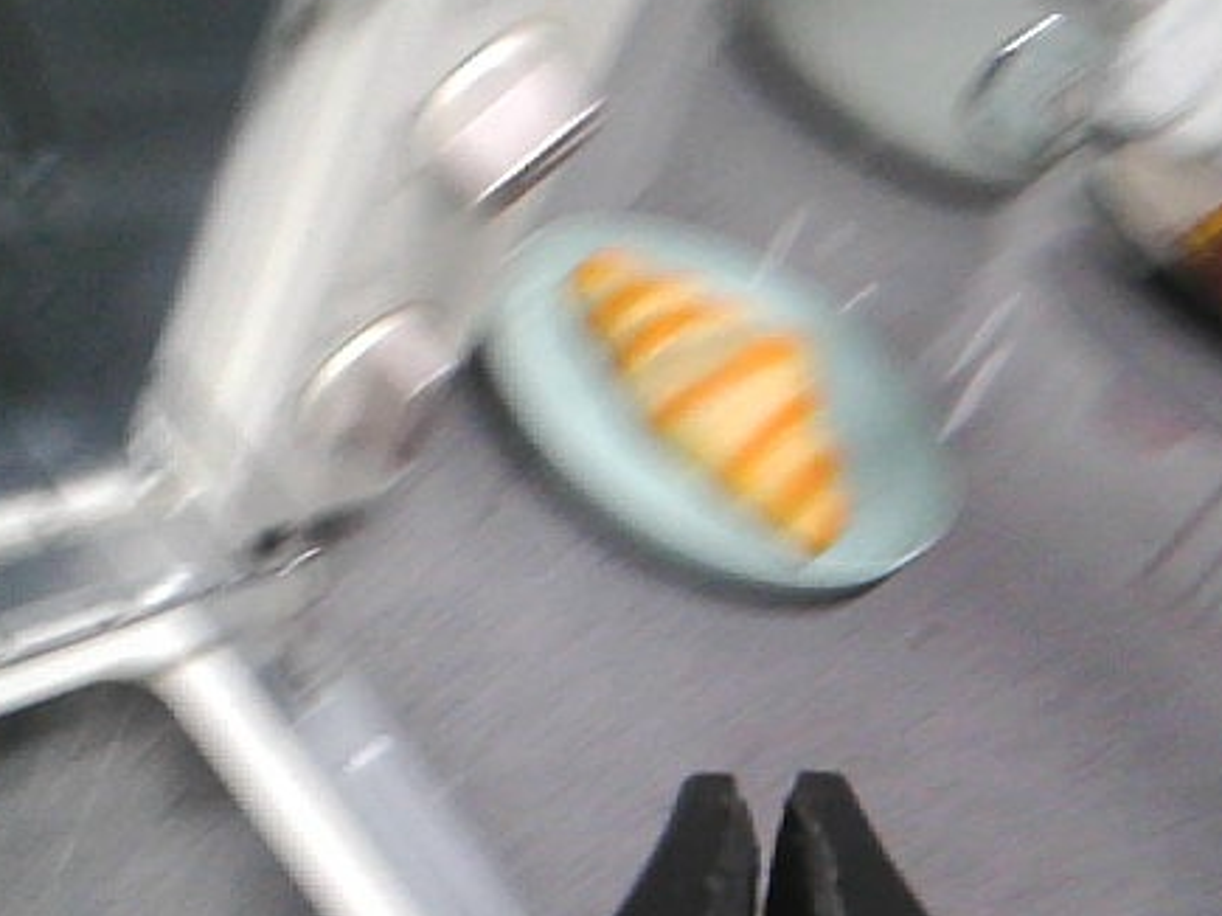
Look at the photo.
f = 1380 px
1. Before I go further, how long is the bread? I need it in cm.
14.3 centimetres
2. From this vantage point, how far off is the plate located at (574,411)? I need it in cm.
51.4 centimetres
